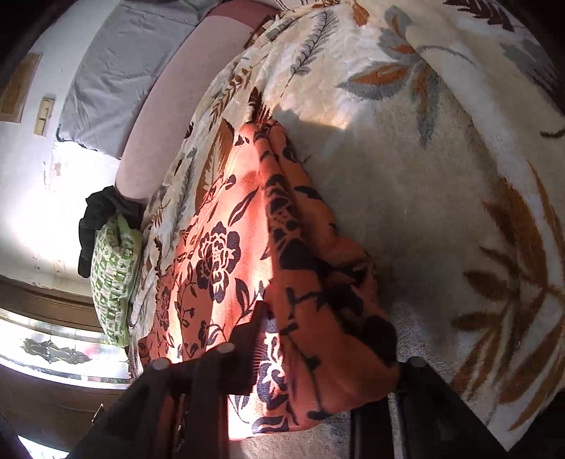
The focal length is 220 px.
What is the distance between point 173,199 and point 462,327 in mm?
521

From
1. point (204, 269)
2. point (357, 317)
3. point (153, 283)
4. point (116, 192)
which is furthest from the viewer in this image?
point (116, 192)

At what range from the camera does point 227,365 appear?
0.239ft

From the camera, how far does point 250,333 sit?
0.089 m

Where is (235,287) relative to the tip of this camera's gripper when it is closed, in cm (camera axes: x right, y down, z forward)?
(-4.1, -0.6, 3.7)

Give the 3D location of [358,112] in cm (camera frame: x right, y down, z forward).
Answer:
(5.4, -10.2, 13.3)

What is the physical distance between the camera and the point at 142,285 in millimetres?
496

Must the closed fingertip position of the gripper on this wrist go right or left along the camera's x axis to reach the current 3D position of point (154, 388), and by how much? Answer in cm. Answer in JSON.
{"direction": "left", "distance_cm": 4.7}

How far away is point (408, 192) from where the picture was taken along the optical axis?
0.101 meters

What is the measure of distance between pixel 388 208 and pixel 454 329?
0.240 ft

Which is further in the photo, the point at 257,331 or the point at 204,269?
the point at 204,269

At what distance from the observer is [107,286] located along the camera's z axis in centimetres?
53.0

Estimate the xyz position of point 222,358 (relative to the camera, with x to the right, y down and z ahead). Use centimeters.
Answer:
(-2.4, 4.2, 7.3)

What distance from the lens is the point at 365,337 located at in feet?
0.249

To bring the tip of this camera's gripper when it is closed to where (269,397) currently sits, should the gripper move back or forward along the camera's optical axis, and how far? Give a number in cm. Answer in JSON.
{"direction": "back", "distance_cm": 2.1}

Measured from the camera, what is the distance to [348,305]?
0.284 feet

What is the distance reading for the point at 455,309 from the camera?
0.075m

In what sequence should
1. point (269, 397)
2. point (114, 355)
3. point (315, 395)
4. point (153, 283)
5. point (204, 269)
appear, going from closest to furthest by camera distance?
point (315, 395) < point (269, 397) < point (204, 269) < point (153, 283) < point (114, 355)

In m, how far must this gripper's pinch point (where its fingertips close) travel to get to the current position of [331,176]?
0.094

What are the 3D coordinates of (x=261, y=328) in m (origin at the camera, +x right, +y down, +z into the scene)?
(-0.012, 0.037, 0.096)

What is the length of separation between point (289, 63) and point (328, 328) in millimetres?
334

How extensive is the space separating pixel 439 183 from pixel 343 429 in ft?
0.501

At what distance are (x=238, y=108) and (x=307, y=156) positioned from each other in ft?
0.764

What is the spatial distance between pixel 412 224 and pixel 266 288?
0.093 metres

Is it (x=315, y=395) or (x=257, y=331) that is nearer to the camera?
(x=315, y=395)

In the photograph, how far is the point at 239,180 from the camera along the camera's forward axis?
0.633 feet

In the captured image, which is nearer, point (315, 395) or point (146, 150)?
point (315, 395)
